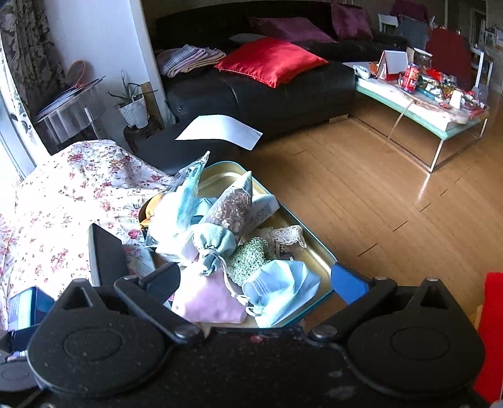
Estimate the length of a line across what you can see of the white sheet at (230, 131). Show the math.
Actual size ≈ 25.7 cm
Edges: (187, 125), (261, 136)
Size in the image = √((261 - 187)² + (136 - 125)²) = 75 px
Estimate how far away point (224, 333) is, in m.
0.06
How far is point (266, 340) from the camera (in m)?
0.06
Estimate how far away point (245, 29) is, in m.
1.67
